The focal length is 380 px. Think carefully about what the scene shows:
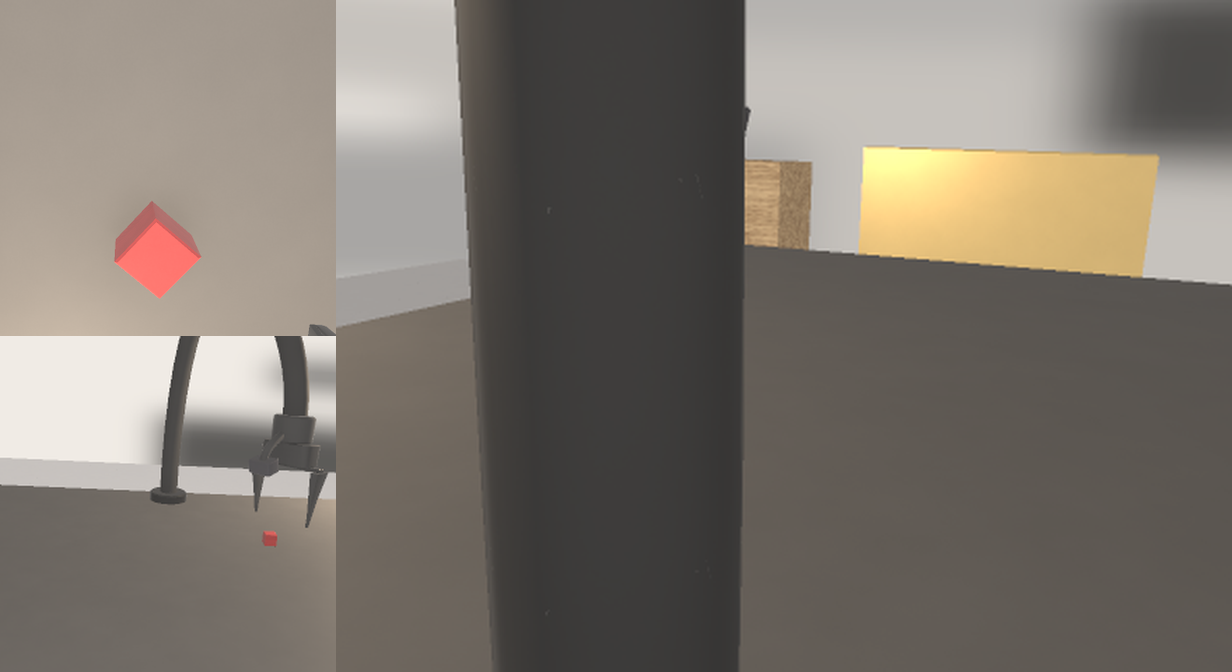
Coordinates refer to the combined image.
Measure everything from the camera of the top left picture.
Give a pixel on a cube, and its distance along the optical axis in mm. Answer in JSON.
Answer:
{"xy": [156, 250], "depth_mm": 133}

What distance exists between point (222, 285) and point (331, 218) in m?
0.052

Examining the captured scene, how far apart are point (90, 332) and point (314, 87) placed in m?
0.135

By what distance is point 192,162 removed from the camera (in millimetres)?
150

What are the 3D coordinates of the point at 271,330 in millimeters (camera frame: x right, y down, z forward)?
(44, 71, 170)

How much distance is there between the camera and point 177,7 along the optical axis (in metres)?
0.137

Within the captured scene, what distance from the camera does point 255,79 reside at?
0.146m

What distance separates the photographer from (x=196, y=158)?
15.0cm

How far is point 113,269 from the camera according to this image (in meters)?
0.156

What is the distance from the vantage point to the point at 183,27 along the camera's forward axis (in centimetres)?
13.9

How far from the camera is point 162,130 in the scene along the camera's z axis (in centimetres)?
14.6

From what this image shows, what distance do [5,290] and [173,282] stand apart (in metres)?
0.073

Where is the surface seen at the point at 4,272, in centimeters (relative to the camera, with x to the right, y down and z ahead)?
(-6.8, 4.4, 15.1)

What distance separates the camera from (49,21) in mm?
133
